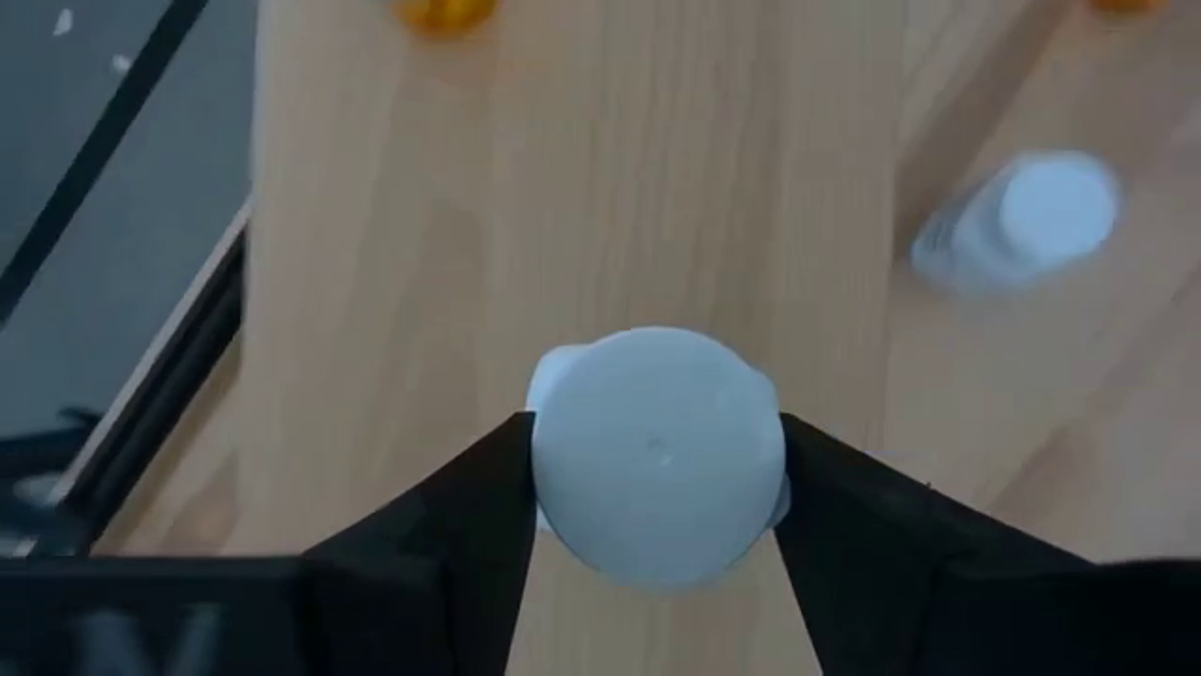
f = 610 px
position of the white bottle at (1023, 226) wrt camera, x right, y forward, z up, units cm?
[15.5, 22.2, 4.3]
